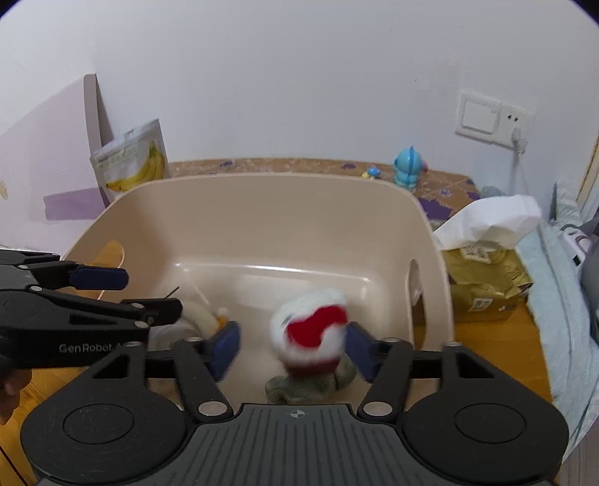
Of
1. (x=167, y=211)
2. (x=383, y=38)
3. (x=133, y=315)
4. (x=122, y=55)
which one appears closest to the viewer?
(x=133, y=315)

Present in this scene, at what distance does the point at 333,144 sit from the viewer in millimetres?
497

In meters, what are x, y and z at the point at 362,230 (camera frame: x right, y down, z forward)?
(0.063, -0.031, 0.264)

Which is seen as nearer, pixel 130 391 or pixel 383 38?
pixel 130 391

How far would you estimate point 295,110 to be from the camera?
46.0cm

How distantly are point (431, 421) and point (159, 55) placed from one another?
0.65m

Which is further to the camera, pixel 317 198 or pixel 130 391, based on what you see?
pixel 317 198

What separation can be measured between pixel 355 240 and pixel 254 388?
0.556 feet

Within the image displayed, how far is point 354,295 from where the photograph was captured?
0.932ft

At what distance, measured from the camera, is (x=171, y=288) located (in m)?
0.31

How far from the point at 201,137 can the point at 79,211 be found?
0.42m

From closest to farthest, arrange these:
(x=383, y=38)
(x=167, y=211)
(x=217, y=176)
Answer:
(x=217, y=176) → (x=167, y=211) → (x=383, y=38)

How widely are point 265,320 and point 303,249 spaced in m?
0.09

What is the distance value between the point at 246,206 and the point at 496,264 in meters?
0.26

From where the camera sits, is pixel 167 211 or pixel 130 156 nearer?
pixel 167 211

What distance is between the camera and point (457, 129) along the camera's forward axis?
0.41 meters

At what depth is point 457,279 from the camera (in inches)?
8.37

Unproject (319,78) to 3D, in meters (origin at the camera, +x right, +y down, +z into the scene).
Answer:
(0.038, -0.322, 0.410)

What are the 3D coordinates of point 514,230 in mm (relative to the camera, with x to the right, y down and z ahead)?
(196, -29, 195)

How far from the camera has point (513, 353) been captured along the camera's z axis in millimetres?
217

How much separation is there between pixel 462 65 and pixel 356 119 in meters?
0.23

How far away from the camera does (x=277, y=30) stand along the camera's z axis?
0.35 meters

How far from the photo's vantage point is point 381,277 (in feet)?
0.90
